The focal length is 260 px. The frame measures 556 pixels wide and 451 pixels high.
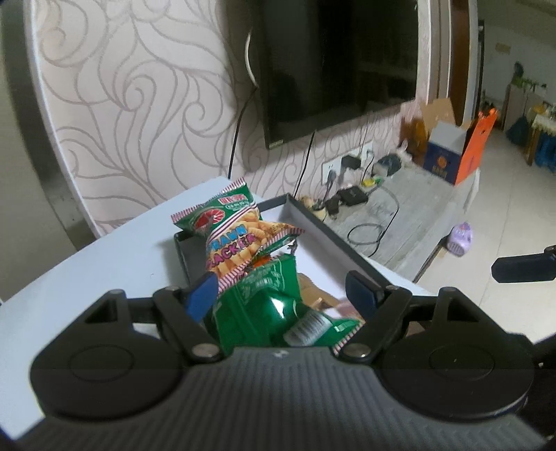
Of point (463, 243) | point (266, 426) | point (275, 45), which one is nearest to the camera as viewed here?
point (266, 426)

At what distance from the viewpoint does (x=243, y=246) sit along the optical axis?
0.791 feet

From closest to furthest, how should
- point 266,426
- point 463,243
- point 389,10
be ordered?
1. point 266,426
2. point 389,10
3. point 463,243

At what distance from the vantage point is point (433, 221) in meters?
0.881

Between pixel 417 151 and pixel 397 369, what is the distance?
150.2 cm

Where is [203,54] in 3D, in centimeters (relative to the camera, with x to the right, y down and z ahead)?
(-17.3, -35.2, 47.1)

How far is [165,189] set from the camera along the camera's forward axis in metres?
0.563

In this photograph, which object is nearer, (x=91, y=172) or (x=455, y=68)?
(x=91, y=172)

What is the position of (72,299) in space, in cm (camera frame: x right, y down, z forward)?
(-30.4, 12.4, 26.7)

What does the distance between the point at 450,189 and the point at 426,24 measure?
3.296ft

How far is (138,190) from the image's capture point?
20.28 inches

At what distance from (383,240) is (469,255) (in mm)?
971

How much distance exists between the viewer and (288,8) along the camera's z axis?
1.486 ft

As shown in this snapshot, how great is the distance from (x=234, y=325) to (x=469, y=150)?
127.4 cm

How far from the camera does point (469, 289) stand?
3.644ft

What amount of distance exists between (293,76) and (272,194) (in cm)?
37.0

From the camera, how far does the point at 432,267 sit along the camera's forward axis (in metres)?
1.284

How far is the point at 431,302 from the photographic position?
3.25 inches

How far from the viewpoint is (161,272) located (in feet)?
1.020

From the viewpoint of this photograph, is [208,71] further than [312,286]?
Yes

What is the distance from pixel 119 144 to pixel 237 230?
38.8 cm

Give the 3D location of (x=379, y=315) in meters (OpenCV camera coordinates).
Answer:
(0.033, 0.034, 0.076)
